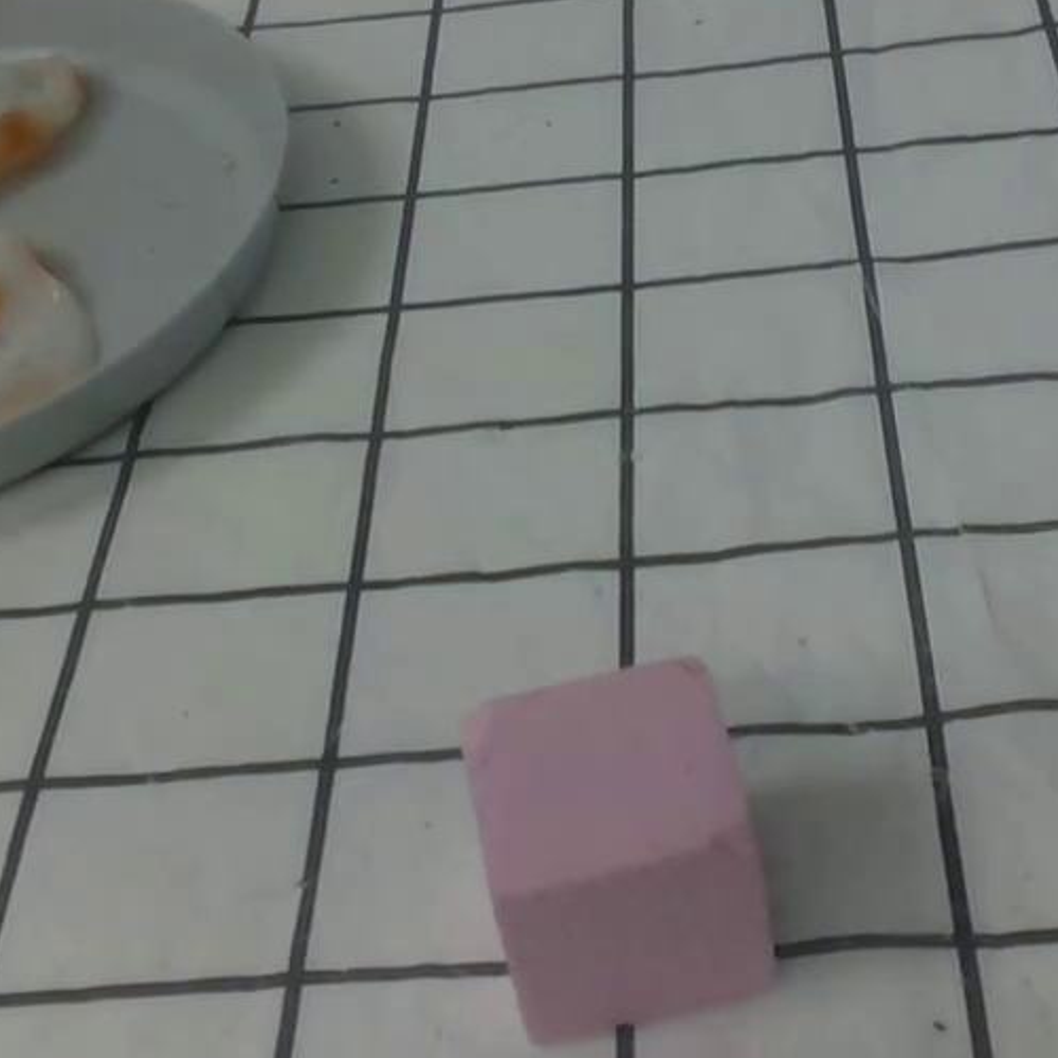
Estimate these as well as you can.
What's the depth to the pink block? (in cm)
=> 24
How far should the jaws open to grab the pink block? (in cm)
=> 3
